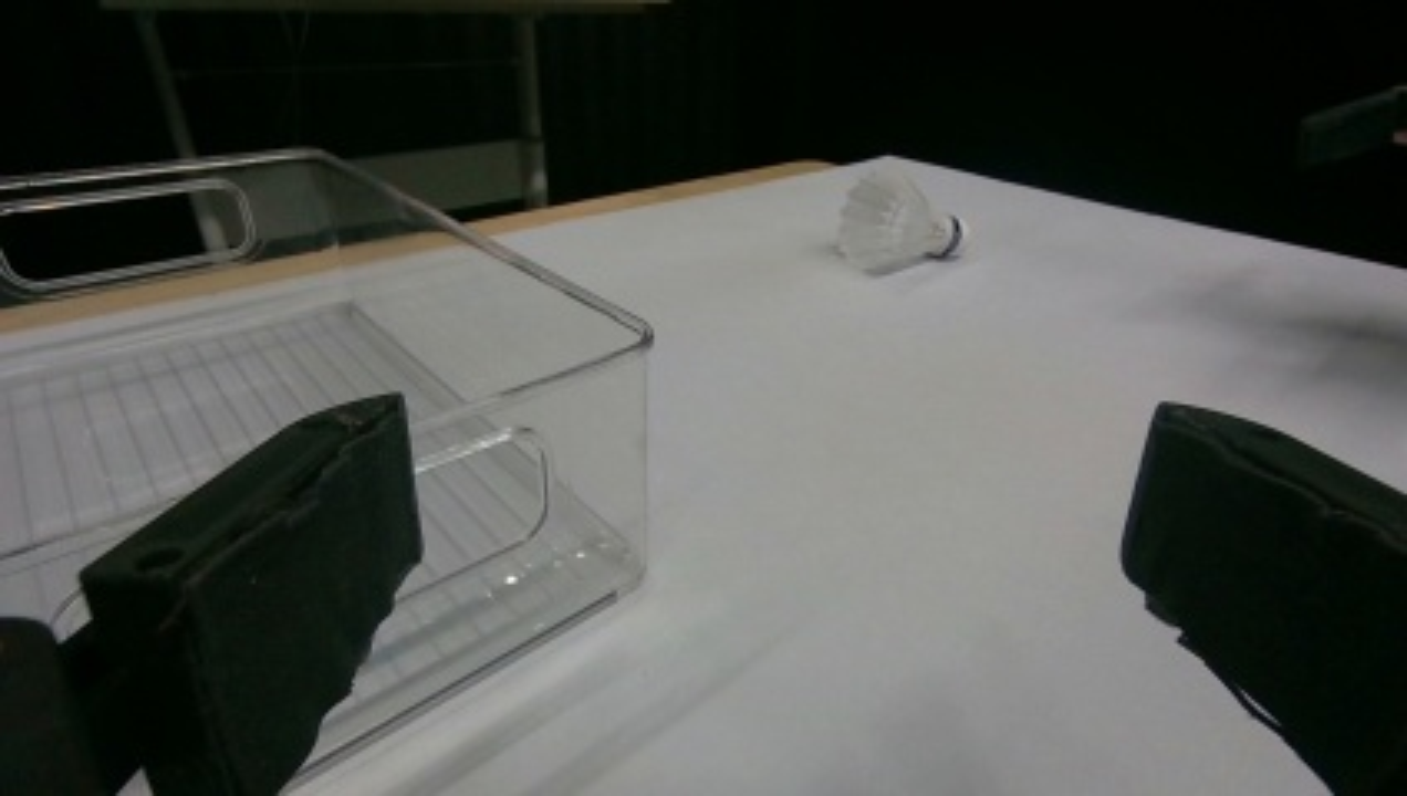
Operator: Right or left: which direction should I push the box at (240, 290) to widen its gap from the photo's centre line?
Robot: left
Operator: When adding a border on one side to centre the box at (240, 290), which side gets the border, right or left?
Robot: left
